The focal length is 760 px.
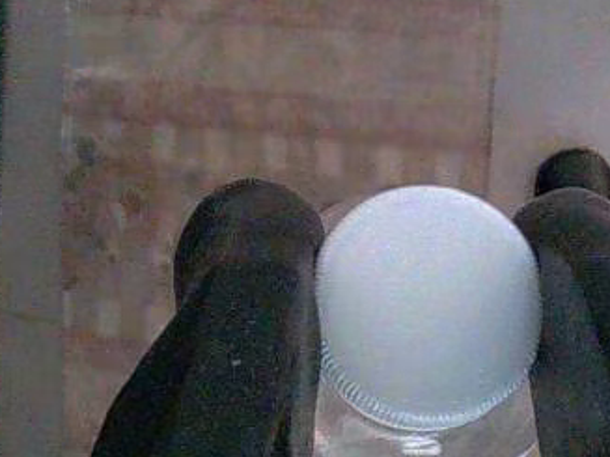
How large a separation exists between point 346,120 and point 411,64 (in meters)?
0.075

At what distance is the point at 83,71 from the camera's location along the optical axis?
28.00 inches

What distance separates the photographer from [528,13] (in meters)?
0.607

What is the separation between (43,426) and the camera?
2.616 feet

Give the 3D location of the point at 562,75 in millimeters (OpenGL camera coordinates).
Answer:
(213, 127, -610)

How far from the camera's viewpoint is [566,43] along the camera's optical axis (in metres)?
0.605

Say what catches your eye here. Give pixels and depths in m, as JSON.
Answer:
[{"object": "white-capped bottle", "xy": [429, 310], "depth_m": 0.088}]

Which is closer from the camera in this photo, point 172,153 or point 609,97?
point 609,97

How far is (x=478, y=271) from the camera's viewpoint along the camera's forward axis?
3.44 inches

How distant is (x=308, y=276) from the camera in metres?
0.082

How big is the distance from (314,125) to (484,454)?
578 millimetres

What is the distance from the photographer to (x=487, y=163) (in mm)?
639

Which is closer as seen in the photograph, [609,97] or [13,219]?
[609,97]

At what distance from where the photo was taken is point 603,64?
600 mm

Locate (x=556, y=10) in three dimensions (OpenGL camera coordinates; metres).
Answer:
(0.207, 0.179, -0.601)

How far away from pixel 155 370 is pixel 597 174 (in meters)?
0.585

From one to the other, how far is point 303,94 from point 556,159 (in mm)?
225

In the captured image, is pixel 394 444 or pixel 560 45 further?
pixel 560 45
